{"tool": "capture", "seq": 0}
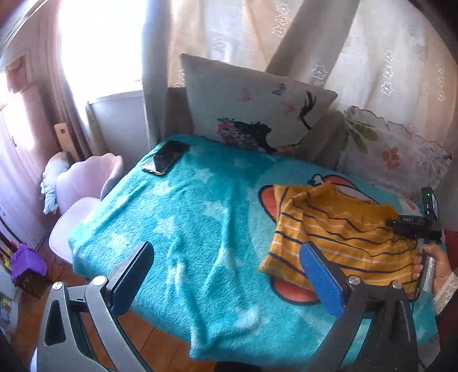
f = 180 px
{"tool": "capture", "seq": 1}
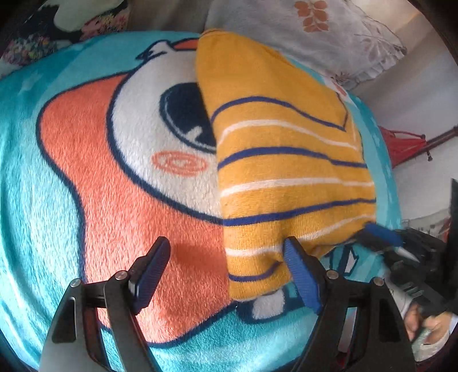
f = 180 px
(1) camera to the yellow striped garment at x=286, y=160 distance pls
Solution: Roughly 11.7 cm from the viewpoint.
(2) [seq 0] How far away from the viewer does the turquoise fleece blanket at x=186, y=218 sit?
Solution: Its depth is about 35.8 cm.
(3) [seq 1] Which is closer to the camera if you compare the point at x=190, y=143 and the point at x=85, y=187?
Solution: The point at x=85, y=187 sits closer.
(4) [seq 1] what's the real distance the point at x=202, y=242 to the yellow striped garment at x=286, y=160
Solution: Roughly 9.0 cm.
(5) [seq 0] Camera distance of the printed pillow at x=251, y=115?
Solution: Depth: 39.8 cm.
